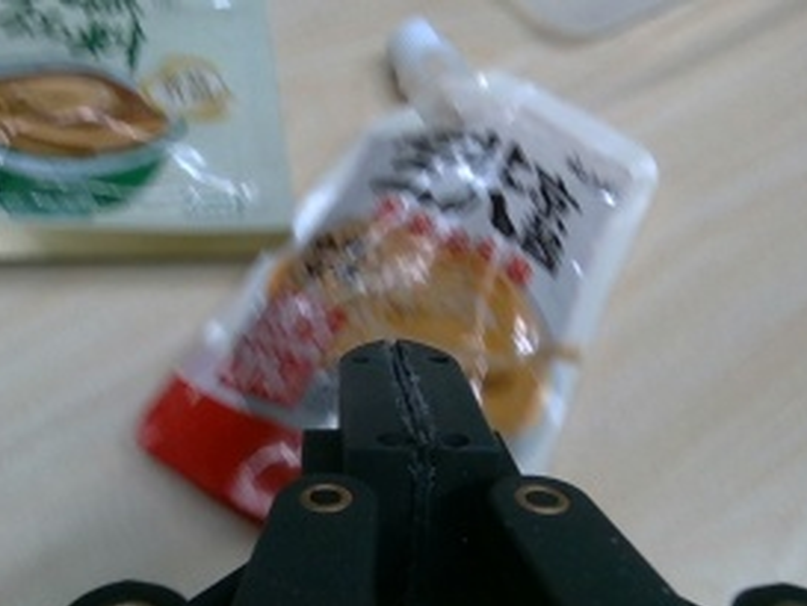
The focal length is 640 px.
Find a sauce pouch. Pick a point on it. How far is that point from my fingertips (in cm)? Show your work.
Where the fingertips would meet: at (391, 397), depth ≈ 11.4 cm
Sauce pouch: at (465, 226), depth ≈ 17.5 cm
Forward = object depth - fingertip depth = 17.5 - 11.4 = 6.1 cm
Right of the fingertips ≈ 2.5 cm
Down from the fingertips ≈ -4.3 cm
Straight-line distance = √(forward² + right² + down²) = √(6.1² + 2.5² + (-4.3)²) = 7.9 cm
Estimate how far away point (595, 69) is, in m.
0.239
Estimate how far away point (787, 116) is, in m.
0.240
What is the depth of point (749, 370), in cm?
18.8
